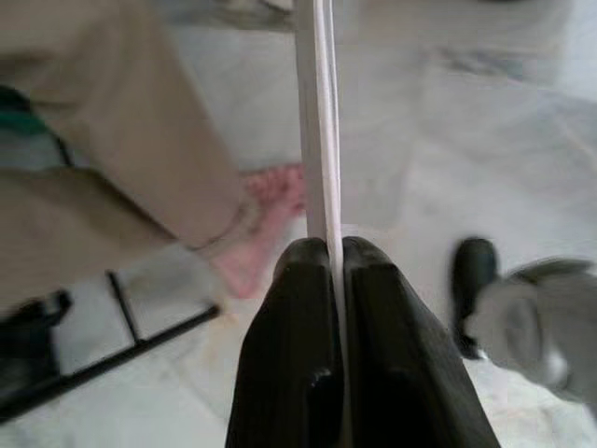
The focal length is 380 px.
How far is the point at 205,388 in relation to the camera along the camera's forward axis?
2.342 ft

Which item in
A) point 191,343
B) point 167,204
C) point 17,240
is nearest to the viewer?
point 17,240

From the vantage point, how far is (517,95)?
61.8 cm

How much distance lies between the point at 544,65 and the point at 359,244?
0.695 metres

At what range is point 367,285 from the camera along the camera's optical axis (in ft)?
0.231

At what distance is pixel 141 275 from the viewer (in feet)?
2.558

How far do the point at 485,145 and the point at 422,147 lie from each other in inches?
3.95

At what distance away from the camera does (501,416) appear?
22.99 inches

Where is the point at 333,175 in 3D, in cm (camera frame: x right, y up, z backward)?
(0.7, 1.1, -8.8)

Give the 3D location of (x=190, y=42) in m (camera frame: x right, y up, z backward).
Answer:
(-0.250, 0.398, -0.842)

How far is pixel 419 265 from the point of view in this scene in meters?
0.632

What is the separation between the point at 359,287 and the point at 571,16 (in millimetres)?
761

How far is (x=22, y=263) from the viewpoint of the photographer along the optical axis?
11.07 inches

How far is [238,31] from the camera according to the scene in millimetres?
816

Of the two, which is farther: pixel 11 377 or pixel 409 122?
pixel 11 377

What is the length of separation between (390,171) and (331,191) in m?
0.586

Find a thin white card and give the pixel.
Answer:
[318, 111]

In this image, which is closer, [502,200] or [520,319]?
[520,319]
